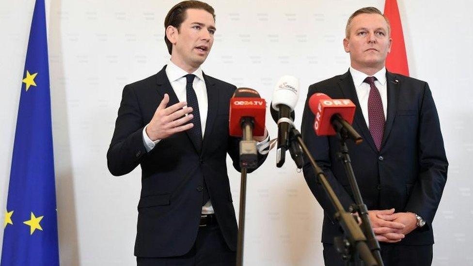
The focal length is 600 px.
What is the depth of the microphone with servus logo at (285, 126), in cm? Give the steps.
Opposite edges: (283, 76), (281, 167)
Actual span parallel to the image plane ~ 28.5 cm
Apparent span = sqrt((283 - 281)**2 + (167 - 76)**2) = 91 px
Depth = focal length * actual span / apparent span = 600 * 28.5 / 91 = 187.9 cm
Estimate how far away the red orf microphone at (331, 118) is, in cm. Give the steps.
Opposite edges: (309, 107), (355, 107)
Actual span parallel to the image plane ~ 14.2 cm
Apparent span = 355 - 309 = 46 px
Depth = focal length * actual span / apparent span = 600 * 14.2 / 46 = 185.2 cm
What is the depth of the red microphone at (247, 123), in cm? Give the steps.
Opposite edges: (249, 88), (246, 168)
Actual span parallel to the image plane ~ 24.9 cm
Apparent span = sqrt((249 - 246)**2 + (168 - 88)**2) = 80 px
Depth = focal length * actual span / apparent span = 600 * 24.9 / 80 = 186.8 cm
